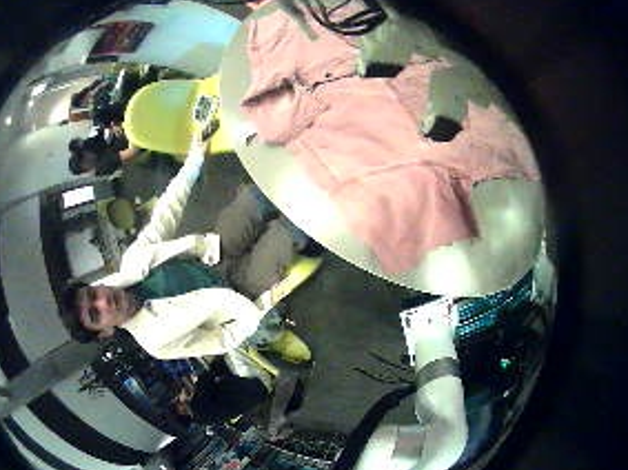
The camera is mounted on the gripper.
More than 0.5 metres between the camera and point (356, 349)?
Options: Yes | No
Yes
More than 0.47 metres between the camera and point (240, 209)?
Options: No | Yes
Yes
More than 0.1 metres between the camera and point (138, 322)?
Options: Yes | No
Yes
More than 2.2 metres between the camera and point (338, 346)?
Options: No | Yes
No
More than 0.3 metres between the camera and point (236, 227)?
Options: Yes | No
Yes
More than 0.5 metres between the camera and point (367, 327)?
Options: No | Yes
Yes
